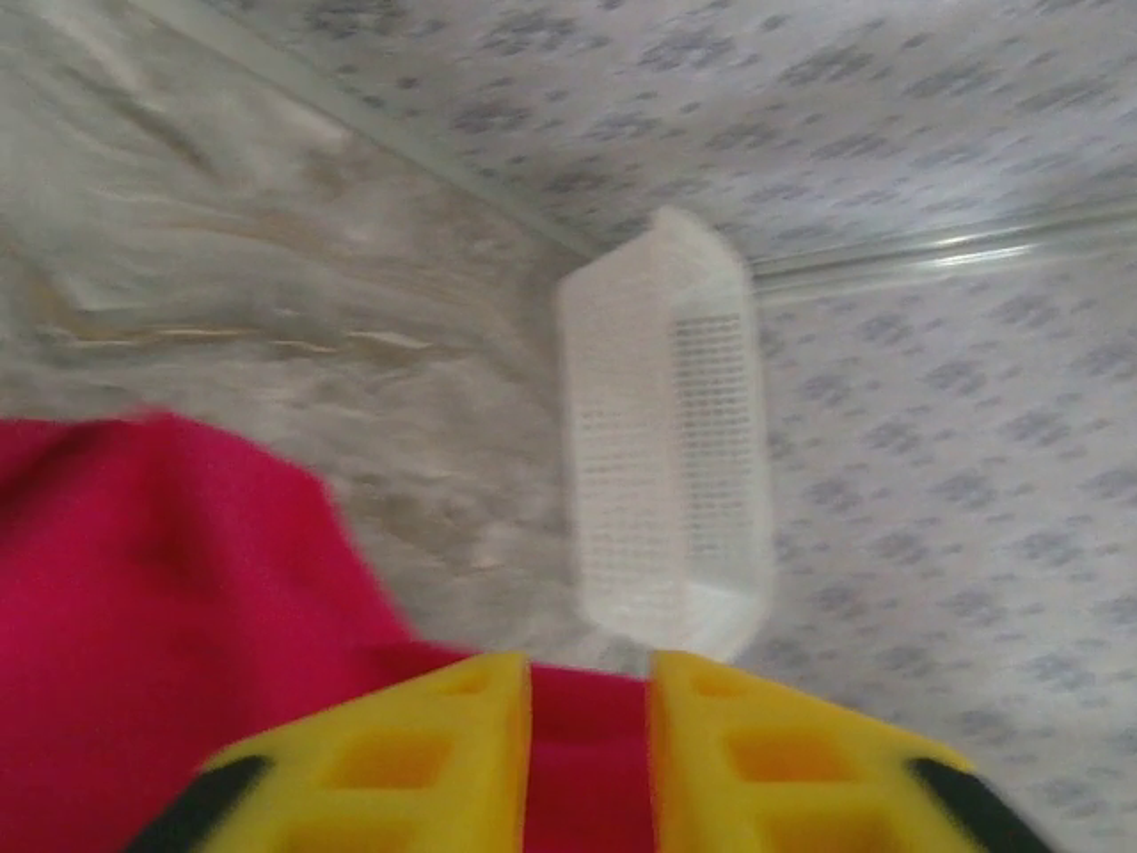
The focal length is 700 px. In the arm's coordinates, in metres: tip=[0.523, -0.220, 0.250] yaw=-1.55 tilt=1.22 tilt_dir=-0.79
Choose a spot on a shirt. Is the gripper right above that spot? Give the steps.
Shirt: at (162, 605)
Going straight down, the gripper lands: left of the picture
Error right in the picture ≈ 0.055 m
Error up in the picture ≈ 0.012 m
Picture right, in the arm's axes = (cos(yaw), sin(yaw)) = (cos(-1.55), sin(-1.55)) = (0.021, -1.000)
Picture up, in the arm's axes = (-sin(yaw), cos(yaw)) = (1.000, 0.021)
Move = error right × picture right + error up × picture up = 0.055 × (0.021, -1.000) + 0.012 × (1.000, 0.021) = (0.013, -0.055) m
New position = tip + move = (0.523, -0.220) + (0.013, -0.055) = (0.536, -0.275) m
Distance to move = √(0.013² + (-0.055)²) = 0.057 m
Lined up (within 0.02 m)? 0.057 ≥ 0.02, so no
